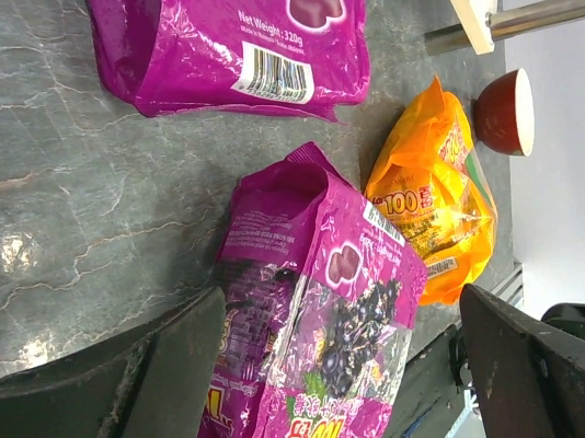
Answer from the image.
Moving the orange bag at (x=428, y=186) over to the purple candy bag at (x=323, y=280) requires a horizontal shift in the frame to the left.
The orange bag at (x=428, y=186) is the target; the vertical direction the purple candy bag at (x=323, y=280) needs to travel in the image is up.
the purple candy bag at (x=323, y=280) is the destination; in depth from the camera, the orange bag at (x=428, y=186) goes closer
